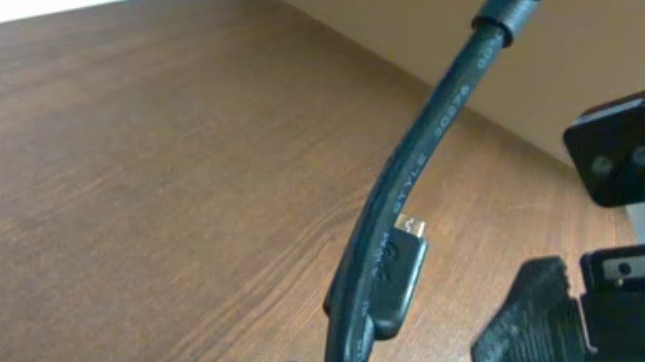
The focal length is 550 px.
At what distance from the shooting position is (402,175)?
9.2cm

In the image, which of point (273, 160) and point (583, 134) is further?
point (273, 160)

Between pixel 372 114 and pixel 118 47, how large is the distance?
1.058ft

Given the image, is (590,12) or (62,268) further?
(590,12)

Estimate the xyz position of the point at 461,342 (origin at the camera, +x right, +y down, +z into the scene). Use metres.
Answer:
(0.119, 0.139, 0.456)

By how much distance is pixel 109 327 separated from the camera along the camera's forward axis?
35.5 cm

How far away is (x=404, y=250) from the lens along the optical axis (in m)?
0.12

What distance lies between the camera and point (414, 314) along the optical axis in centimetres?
46.3

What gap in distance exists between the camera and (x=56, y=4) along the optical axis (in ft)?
2.10

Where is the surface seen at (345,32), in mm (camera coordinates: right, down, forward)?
(40, -248, 921)

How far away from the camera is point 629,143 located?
22.0cm

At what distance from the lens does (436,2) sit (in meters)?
0.83

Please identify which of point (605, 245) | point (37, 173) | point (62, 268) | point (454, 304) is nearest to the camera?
point (62, 268)

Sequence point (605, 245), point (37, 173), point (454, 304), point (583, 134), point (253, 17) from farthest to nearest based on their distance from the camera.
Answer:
point (253, 17), point (605, 245), point (454, 304), point (37, 173), point (583, 134)

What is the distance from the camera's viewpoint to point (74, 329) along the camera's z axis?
0.35 meters

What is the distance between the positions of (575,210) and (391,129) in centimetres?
27.8

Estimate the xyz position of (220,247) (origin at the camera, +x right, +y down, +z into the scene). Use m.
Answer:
(-0.082, 0.054, 0.444)

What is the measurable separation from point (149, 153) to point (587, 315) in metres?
0.39

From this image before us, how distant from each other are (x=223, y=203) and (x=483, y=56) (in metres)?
0.41

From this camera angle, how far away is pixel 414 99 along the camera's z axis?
2.686 feet

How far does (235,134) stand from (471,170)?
0.32 metres

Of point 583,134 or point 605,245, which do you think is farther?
point 605,245

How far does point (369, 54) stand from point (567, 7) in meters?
0.30
